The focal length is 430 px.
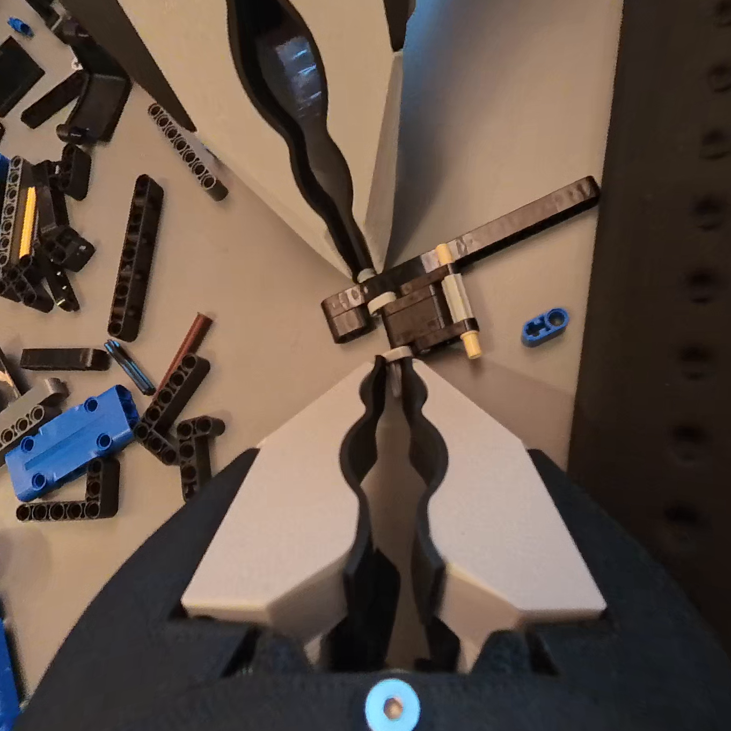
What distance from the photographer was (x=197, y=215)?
0.198 metres

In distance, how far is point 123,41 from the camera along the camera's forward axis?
120 mm

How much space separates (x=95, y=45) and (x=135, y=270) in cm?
11.0

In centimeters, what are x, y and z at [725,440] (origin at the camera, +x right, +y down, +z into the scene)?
(9.4, 2.0, 10.4)

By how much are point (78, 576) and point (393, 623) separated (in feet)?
0.414

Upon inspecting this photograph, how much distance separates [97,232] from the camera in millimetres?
211

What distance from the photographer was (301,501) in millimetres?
80

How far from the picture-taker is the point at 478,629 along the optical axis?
0.063m

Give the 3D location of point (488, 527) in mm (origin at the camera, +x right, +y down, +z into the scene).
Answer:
(22, 29, 72)

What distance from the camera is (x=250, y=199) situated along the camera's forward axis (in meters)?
0.192

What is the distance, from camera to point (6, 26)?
26.2 cm

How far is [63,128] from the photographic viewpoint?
0.705 ft

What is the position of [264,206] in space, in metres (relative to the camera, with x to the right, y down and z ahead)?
(-0.040, -0.063, 0.189)

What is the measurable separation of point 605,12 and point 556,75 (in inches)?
1.16

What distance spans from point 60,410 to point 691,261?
235 millimetres

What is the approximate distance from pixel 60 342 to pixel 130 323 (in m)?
0.040

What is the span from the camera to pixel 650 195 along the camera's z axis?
0.128m
